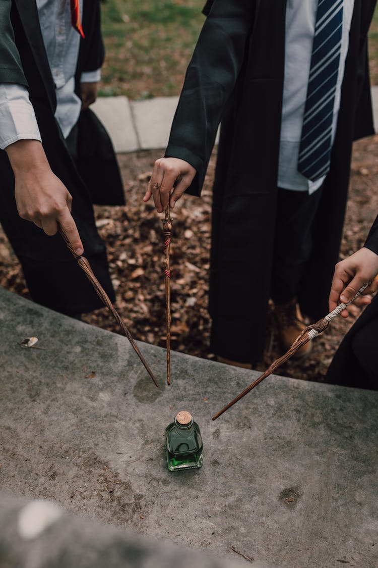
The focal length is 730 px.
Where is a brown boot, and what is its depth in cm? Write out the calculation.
Location: (291, 327)
Endpoints: (284, 304), (300, 358)
Span in the image = sqrt((300 - 284)^2 + (358 - 304)^2) = 56 px
Real span ≈ 14.2 cm
Depth = focal length * real span / span in the image = 730 * 14.2 / 56 = 185.1 cm
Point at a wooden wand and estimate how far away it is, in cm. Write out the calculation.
Location: (167, 272)
Endpoints: (167, 206), (167, 383)
Span in the image = 383 - 206 = 177 px
Real span ≈ 28.9 cm
Depth = focal length * real span / span in the image = 730 * 28.9 / 177 = 119.2 cm
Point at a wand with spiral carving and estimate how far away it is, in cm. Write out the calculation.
Location: (105, 300)
Endpoints: (58, 223), (158, 386)
Span in the image = sqrt((158 - 58)^2 + (386 - 223)^2) = 191 px
Real span ≈ 31.1 cm
Depth = focal length * real span / span in the image = 730 * 31.1 / 191 = 118.9 cm
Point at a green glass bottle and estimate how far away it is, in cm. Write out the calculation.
Location: (183, 443)
Endpoints: (182, 410), (184, 468)
Span in the image = sqrt((184 - 182)^2 + (468 - 410)^2) = 58 px
Real span ≈ 9.0 cm
Depth = focal length * real span / span in the image = 730 * 9.0 / 58 = 113.3 cm
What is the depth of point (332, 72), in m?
1.310
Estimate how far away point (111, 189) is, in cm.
177.7
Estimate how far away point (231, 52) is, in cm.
124.3
